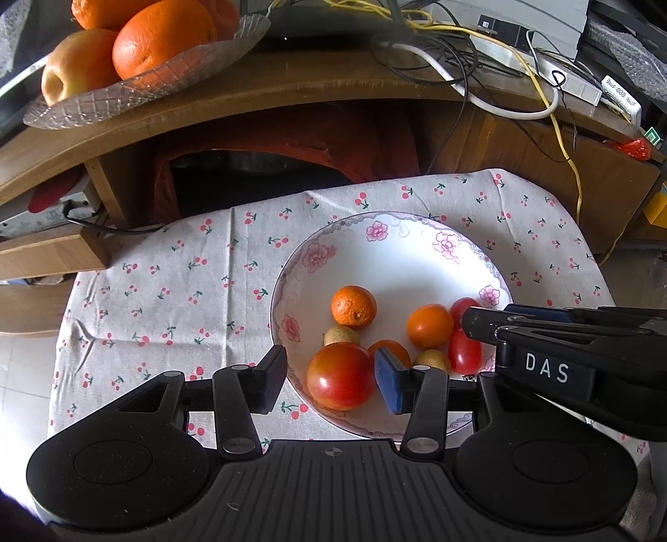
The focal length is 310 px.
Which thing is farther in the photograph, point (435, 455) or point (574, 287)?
point (574, 287)

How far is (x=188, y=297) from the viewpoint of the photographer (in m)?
0.26

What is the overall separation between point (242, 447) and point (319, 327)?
17.2 centimetres

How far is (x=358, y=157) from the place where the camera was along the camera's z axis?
1.116 ft

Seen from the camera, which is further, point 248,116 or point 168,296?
point 248,116

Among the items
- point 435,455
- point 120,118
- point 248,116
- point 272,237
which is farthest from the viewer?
point 248,116

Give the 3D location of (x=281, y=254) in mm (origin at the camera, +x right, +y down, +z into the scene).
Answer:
(-47, -25, 281)

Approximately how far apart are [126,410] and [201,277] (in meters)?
0.21

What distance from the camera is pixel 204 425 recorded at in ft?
0.65

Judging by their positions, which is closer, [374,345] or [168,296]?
[374,345]

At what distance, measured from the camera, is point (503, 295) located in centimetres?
22.1

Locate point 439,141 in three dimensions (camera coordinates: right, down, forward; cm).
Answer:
(15.3, -20.1, 39.7)

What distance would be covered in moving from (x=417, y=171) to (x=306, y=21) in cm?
25.9

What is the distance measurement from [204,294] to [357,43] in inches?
12.19

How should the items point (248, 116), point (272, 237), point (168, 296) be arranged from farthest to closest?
point (248, 116), point (272, 237), point (168, 296)

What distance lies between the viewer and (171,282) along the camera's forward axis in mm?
263

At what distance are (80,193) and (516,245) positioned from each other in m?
0.47

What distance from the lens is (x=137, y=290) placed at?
0.26m

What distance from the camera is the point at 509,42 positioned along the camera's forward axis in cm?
30.9

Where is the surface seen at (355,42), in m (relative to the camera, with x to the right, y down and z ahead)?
(0.025, -0.266, 0.272)

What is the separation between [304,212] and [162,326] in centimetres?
17.3

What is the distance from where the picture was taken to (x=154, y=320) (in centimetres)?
24.0

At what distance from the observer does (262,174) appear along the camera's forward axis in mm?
361
